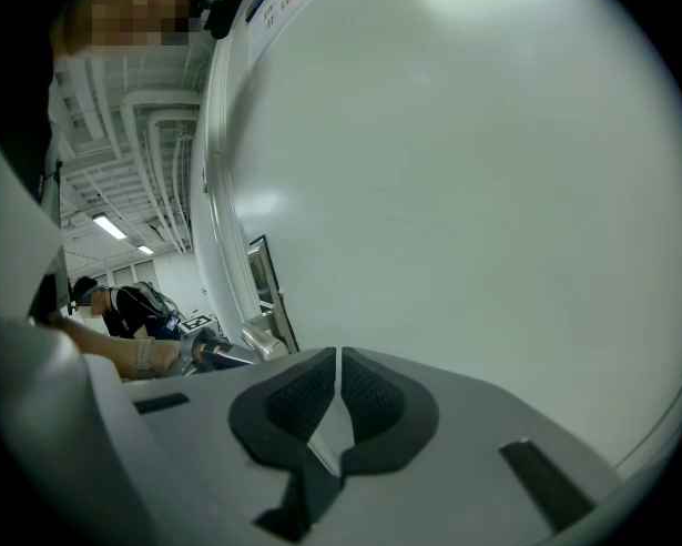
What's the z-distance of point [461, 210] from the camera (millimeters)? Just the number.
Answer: 73
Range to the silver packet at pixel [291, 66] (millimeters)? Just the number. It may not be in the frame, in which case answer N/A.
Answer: N/A
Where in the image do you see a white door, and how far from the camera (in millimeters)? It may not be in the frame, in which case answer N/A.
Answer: [464, 191], 70 millimeters
